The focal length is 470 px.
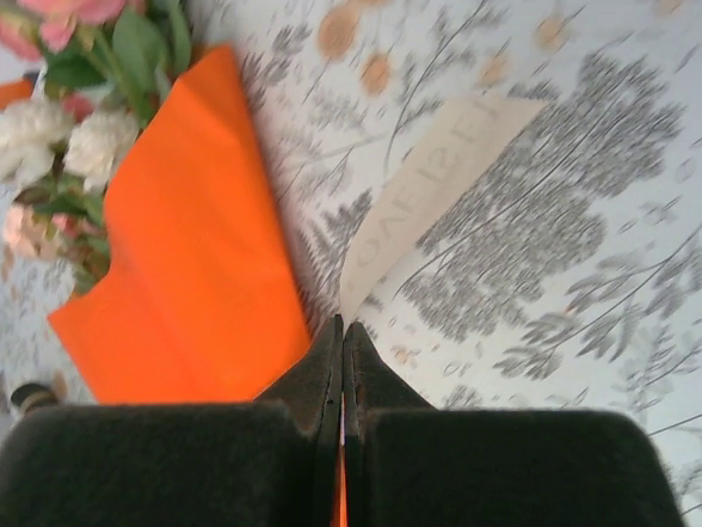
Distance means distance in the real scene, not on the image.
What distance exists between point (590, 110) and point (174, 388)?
33.3 centimetres

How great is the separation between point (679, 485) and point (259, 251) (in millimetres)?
246

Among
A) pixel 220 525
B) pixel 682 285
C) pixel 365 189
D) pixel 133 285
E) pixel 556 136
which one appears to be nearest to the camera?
pixel 220 525

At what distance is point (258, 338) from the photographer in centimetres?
30.0

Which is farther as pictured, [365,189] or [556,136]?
[365,189]

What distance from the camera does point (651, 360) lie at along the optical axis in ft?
0.657

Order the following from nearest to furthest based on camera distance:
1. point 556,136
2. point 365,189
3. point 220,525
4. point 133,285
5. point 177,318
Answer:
point 220,525 < point 556,136 < point 365,189 < point 177,318 < point 133,285

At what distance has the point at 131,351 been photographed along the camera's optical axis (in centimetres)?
39.5

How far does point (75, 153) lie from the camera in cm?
33.3

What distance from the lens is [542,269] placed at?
0.223 metres

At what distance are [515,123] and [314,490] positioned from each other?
0.673ft

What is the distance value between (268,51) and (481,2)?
0.481 ft

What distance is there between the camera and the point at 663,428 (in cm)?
20.0

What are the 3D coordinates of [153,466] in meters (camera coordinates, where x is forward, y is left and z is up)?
(0.032, 0.014, -0.014)

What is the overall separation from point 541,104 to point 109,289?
36.0 cm

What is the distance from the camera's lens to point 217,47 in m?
0.310

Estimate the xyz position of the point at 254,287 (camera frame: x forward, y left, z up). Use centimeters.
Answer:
(30.0, 6.1, -1.5)

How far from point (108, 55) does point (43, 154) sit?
0.303 ft

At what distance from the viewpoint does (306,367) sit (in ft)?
0.337

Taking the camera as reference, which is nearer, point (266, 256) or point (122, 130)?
point (266, 256)

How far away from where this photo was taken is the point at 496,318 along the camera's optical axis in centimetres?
24.0

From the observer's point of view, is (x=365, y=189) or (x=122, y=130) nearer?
(x=365, y=189)

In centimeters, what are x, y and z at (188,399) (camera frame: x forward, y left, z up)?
(35.7, 12.5, -10.4)
